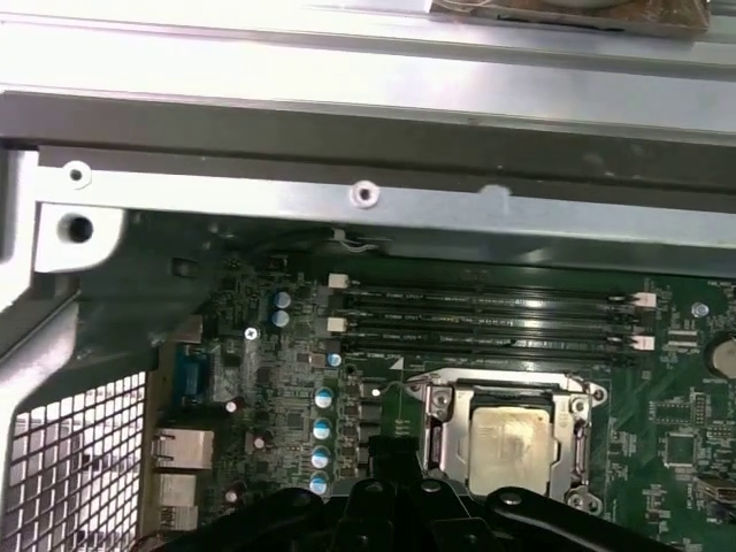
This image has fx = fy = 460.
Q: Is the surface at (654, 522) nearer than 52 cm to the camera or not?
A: yes
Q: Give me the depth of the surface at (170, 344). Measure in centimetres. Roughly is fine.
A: 21 cm
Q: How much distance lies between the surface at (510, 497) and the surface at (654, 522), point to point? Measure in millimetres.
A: 181 mm
